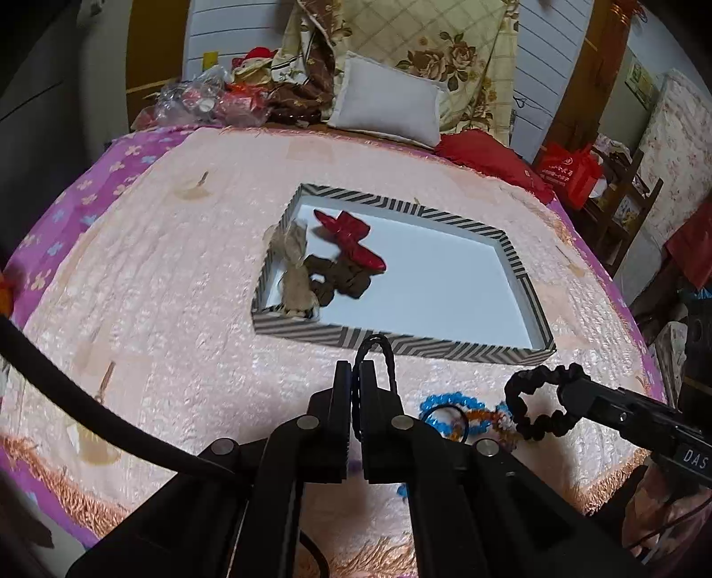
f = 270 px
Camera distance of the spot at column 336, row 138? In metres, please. 0.601 m
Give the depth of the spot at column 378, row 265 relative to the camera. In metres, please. 0.303 m
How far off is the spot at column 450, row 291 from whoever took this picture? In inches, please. 12.8 in
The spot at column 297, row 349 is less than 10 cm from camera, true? no
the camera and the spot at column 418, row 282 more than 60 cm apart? no
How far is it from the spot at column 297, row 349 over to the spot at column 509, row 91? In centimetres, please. 120.7 cm
